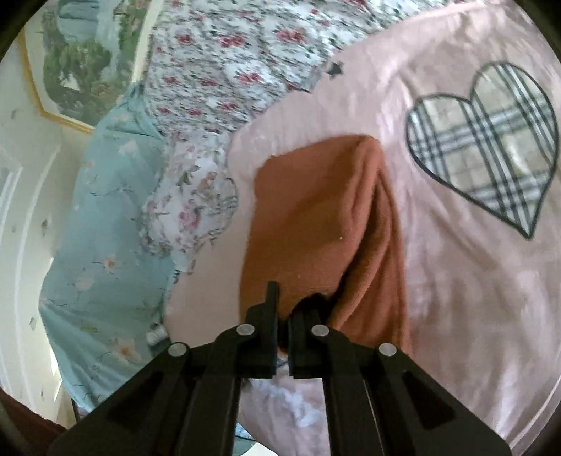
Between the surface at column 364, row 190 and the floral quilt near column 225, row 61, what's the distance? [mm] That's roughly 397 mm.
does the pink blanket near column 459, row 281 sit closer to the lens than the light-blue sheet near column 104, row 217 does yes
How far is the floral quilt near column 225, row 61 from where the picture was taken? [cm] I'd say 35.3 cm.
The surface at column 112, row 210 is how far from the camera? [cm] Roughly 53.7 cm.
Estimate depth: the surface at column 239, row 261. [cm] Around 44.2 cm.
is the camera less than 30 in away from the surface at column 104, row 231 yes
